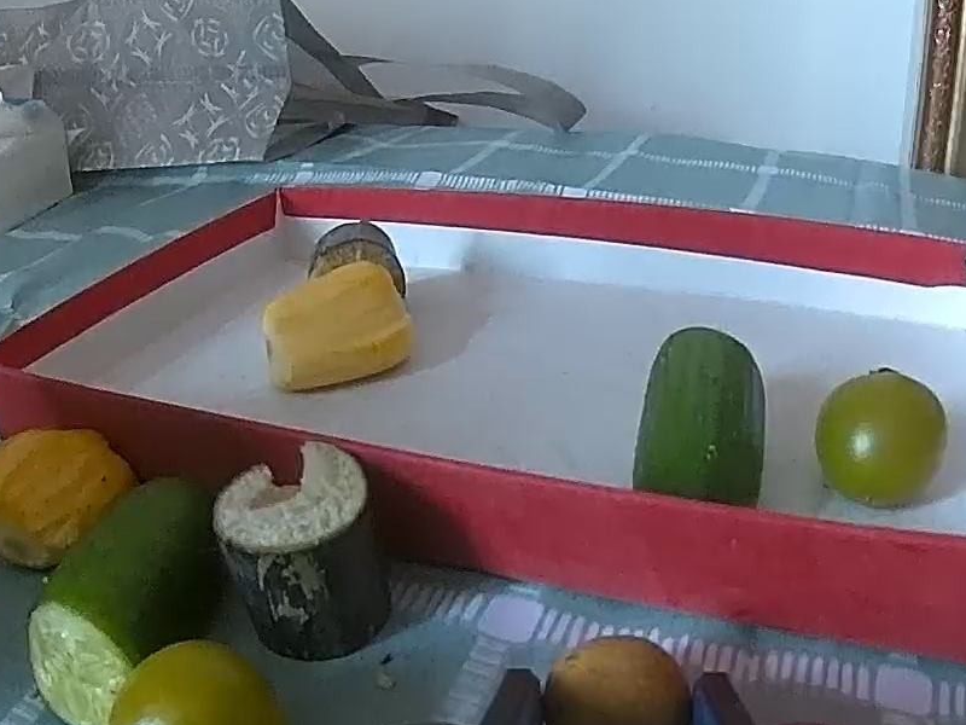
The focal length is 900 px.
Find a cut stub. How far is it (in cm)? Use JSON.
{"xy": [306, 552], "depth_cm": 17.3}
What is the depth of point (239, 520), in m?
0.18
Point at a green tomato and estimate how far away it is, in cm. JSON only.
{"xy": [193, 712], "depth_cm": 13.9}
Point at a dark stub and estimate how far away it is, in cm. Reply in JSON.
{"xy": [356, 256], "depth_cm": 30.0}
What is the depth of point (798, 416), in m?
0.27
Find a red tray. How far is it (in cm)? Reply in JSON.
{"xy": [764, 558], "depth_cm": 18.1}
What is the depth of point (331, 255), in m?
0.30
